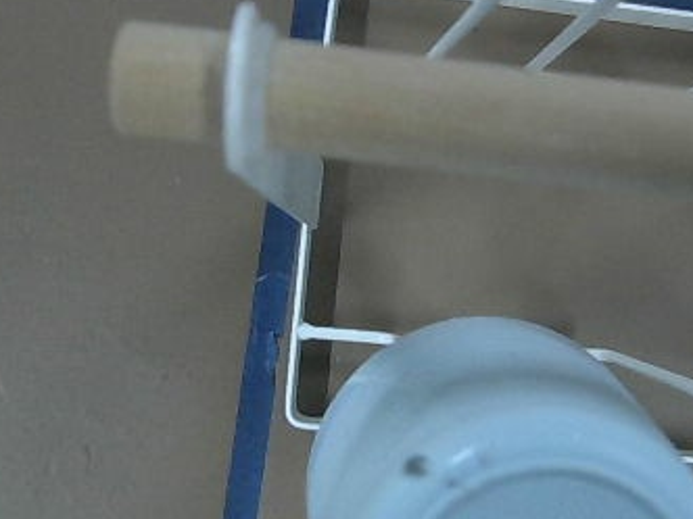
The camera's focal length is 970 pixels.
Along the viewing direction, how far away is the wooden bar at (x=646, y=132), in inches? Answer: 4.4 inches.
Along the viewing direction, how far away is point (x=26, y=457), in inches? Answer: 11.3 inches.
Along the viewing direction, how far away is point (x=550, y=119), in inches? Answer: 4.4 inches.
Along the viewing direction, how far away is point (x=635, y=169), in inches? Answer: 4.4 inches.
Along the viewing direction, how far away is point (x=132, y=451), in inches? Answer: 11.3 inches.
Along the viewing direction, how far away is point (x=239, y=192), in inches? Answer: 11.3 inches.
